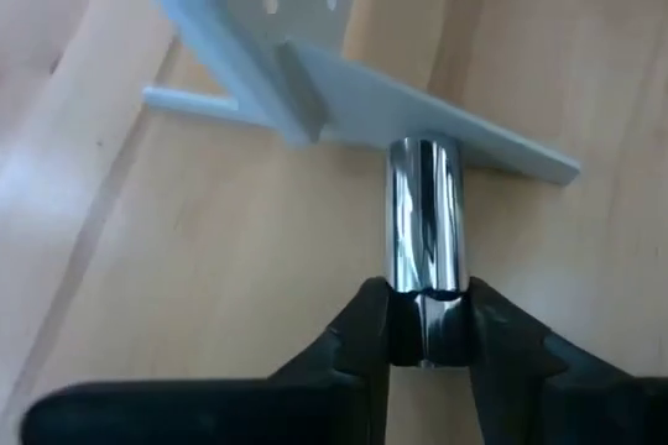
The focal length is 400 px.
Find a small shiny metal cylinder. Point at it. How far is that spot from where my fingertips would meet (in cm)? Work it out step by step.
Where the fingertips would meet: pixel (426, 296), depth ≈ 11.0 cm
Small shiny metal cylinder: pixel (426, 252), depth ≈ 9.4 cm
Forward = object depth - fingertip depth = 9.4 - 11.0 = -1.6 cm
Right of the fingertips ≈ -0.2 cm
Down from the fingertips ≈ -1.3 cm
Distance = √(forward² + right² + down²) = √((-1.6)² + (-0.2)² + (-1.3)²) = 2.1 cm
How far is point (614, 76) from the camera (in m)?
0.113
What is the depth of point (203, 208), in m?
0.112
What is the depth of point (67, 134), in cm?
12.1
